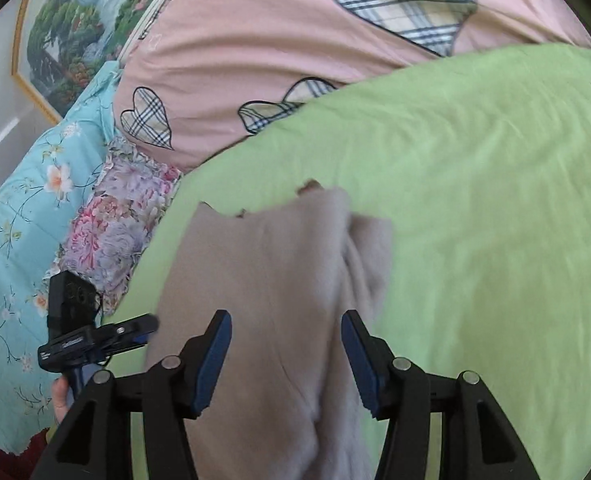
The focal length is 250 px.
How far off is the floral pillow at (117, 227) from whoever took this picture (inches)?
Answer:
Around 20.0 inches.
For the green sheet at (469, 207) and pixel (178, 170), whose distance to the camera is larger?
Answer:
Pixel (178, 170), it's more distant.
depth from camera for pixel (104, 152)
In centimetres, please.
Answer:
Close to 52.5 centimetres.
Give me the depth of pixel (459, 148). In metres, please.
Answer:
The depth is 0.207 metres.
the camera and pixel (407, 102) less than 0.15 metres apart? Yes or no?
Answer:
no
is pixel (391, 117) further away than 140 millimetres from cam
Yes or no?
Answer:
yes
